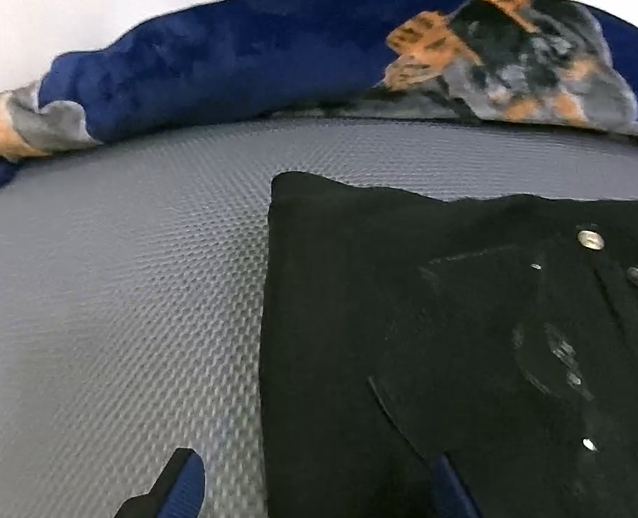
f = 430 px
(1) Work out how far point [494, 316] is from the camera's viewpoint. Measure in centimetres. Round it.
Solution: 17 cm or so.
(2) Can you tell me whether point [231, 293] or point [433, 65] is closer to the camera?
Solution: Closer: point [231, 293]
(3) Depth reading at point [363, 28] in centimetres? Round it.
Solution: I'd estimate 29 cm.
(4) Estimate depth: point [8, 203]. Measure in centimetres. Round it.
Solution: I'd estimate 33 cm.
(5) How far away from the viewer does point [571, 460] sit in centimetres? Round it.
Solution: It's about 12 cm away.
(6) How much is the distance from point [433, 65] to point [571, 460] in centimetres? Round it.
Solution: It comes to 28 cm.
